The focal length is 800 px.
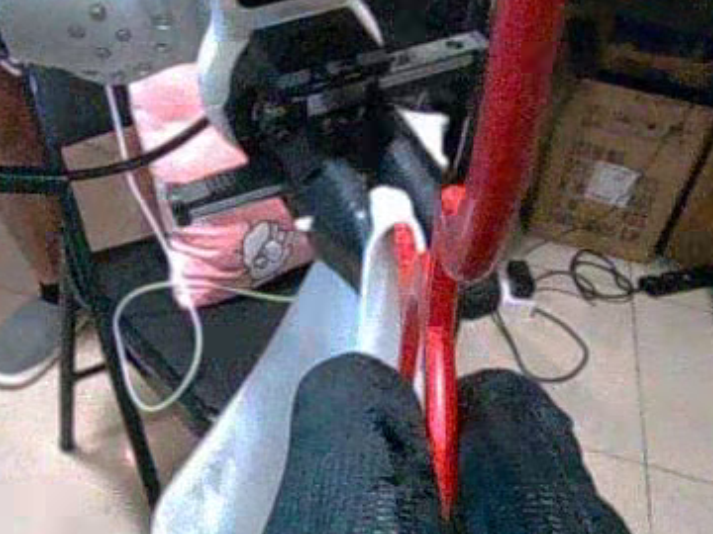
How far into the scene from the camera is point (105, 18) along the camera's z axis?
301 mm

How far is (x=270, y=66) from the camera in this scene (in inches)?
10.04

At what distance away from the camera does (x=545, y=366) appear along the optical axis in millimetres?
1402

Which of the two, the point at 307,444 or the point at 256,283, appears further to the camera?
the point at 256,283

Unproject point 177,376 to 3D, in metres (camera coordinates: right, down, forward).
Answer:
(-0.194, 0.121, 0.863)

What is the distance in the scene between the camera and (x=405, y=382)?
0.086m

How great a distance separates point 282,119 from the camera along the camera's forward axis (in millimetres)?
257

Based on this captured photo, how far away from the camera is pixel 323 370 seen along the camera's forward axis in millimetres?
88

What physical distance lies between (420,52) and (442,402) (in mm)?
214

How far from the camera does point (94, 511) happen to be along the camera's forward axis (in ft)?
3.513

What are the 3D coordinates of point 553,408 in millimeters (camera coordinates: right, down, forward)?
(21, 16, 85)

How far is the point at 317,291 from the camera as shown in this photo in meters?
0.266

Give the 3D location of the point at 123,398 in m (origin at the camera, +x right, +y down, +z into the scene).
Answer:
(-0.270, 0.155, 0.921)

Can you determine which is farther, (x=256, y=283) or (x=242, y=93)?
(x=256, y=283)

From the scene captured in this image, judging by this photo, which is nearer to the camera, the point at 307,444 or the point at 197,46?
the point at 307,444

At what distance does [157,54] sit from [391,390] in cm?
26.6

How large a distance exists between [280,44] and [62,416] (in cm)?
95.9

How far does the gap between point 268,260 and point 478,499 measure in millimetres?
906

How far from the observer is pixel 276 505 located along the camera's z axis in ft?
0.236

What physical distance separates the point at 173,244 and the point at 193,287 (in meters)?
0.056

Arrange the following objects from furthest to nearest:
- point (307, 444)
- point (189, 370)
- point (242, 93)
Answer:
point (189, 370) > point (242, 93) > point (307, 444)

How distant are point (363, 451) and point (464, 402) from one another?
2.0 centimetres

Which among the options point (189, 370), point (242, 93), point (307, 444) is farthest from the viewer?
point (189, 370)
